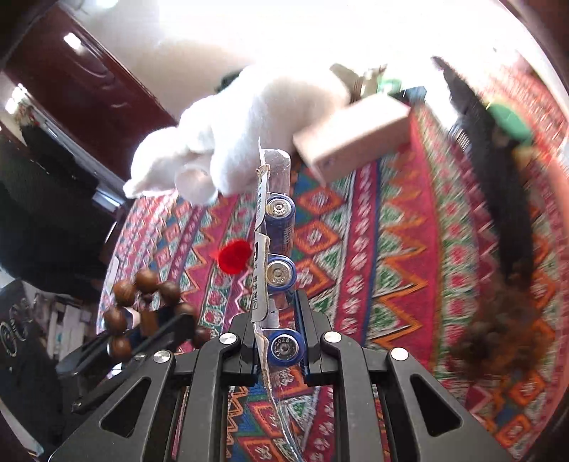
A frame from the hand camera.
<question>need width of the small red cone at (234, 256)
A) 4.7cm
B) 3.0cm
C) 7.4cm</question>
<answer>B</answer>
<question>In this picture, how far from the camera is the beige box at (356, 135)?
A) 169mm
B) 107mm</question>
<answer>A</answer>
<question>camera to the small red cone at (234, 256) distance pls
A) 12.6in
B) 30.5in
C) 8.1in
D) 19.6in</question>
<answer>C</answer>
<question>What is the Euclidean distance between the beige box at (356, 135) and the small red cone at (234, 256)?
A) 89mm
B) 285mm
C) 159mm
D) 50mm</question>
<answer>C</answer>
